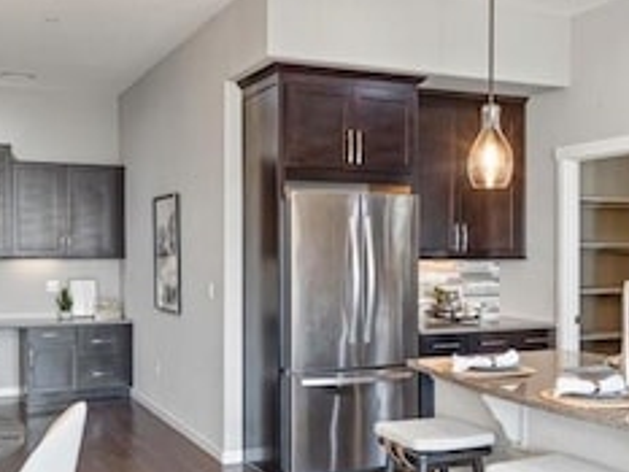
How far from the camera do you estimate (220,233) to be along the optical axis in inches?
209

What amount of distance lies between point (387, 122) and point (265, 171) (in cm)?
84

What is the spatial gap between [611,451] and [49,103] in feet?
20.7

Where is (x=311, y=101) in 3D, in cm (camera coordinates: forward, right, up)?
(493, -3, 80)

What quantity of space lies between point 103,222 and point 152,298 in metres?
1.25

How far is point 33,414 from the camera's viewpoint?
6.88m

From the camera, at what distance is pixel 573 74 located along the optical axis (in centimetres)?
573

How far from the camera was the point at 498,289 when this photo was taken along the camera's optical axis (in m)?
6.43

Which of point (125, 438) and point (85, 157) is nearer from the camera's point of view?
point (125, 438)

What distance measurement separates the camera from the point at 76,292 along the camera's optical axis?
25.5 ft

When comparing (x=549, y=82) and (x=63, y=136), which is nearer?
(x=549, y=82)

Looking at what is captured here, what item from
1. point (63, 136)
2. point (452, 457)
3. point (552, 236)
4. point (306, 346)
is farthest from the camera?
point (63, 136)

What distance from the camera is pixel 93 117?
7.92 metres

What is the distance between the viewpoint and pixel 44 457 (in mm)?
2731

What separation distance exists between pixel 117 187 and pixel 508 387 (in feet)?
17.8

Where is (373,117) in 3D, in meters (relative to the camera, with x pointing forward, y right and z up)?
(5.16, 0.36, 0.74)

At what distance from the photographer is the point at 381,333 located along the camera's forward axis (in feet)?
16.7

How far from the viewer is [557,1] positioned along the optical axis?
5.35 m

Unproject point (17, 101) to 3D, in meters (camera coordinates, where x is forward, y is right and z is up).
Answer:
(7.60, -2.78, 1.25)

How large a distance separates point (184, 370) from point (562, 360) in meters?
3.13

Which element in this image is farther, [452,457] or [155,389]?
[155,389]

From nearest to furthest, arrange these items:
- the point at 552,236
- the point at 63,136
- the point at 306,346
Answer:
the point at 306,346 → the point at 552,236 → the point at 63,136

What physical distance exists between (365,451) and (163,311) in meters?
2.27
